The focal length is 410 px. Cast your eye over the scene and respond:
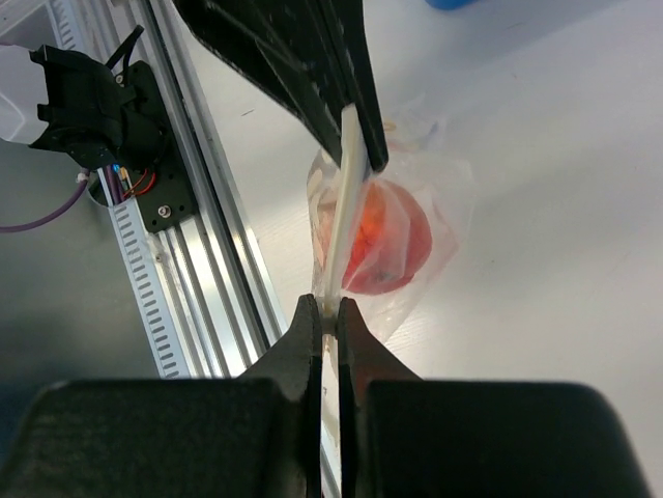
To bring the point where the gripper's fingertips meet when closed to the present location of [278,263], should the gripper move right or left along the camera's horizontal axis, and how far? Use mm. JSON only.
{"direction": "left", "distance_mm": 59}

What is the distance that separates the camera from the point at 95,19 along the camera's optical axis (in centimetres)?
50.7

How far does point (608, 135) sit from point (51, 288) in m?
0.644

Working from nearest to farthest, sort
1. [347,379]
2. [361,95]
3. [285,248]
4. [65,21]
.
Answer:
1. [347,379]
2. [361,95]
3. [285,248]
4. [65,21]

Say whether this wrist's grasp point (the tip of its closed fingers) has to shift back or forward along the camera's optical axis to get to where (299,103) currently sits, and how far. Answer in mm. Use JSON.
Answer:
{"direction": "back", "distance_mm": 23}

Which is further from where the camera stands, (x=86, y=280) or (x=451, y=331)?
(x=86, y=280)

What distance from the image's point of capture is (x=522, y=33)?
0.368 meters

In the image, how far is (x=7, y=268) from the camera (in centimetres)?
53.9

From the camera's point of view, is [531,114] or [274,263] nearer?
[531,114]

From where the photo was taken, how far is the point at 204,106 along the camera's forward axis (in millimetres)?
460

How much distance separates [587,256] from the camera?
1.147 feet

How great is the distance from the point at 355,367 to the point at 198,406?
53mm

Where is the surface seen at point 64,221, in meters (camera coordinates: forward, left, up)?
(0.514, 0.347, 0.041)

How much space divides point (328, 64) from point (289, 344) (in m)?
0.072

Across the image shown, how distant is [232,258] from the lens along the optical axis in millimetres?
447

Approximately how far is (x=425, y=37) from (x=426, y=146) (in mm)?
108

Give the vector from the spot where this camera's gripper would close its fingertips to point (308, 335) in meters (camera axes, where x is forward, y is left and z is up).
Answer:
(-0.045, 0.005, -0.002)

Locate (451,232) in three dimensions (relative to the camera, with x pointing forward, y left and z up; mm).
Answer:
(382, -109, 19)

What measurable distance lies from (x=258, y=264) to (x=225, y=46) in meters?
0.320

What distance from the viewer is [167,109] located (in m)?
0.467

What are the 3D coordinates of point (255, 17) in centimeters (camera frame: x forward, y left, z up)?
(10.7, 2.1, 6.3)

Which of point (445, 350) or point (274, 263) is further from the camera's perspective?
point (274, 263)

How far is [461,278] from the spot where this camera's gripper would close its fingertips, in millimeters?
259

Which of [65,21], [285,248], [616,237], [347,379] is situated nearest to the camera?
[347,379]

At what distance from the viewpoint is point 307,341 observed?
0.100 m

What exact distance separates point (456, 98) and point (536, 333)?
22.9cm

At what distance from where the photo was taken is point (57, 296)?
20.25 inches
